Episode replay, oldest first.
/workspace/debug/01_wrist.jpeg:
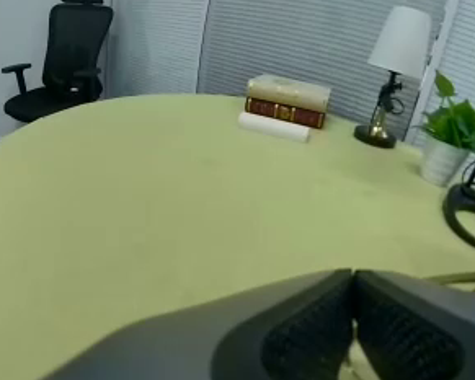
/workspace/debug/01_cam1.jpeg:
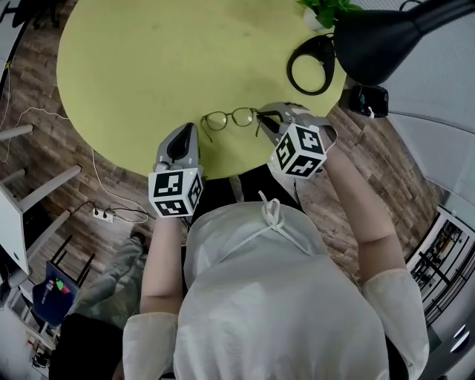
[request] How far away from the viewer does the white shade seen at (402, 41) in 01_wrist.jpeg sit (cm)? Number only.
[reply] 43.2
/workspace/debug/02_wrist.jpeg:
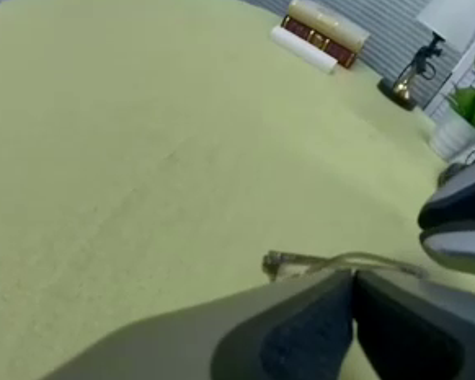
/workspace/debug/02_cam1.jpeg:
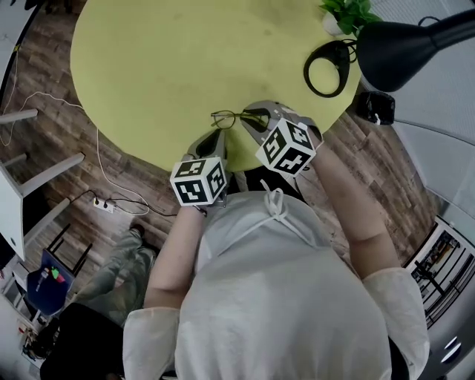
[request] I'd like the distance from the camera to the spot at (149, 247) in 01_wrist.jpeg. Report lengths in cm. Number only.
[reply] 26.7
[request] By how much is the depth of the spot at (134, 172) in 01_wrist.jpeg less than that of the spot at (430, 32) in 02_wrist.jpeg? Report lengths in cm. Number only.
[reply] 17.6
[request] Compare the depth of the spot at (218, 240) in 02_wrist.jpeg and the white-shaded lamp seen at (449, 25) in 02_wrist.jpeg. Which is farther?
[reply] white-shaded lamp seen at (449, 25) in 02_wrist.jpeg
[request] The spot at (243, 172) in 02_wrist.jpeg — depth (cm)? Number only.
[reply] 23.3
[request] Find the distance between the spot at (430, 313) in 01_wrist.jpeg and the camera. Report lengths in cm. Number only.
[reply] 5.4
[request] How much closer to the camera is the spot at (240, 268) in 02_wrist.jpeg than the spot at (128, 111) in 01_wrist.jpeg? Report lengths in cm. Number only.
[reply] 42.4
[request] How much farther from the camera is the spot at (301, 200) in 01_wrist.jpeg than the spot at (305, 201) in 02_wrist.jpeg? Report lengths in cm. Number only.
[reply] 12.3
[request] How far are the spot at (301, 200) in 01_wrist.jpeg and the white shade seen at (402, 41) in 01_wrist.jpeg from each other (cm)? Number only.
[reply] 48.4
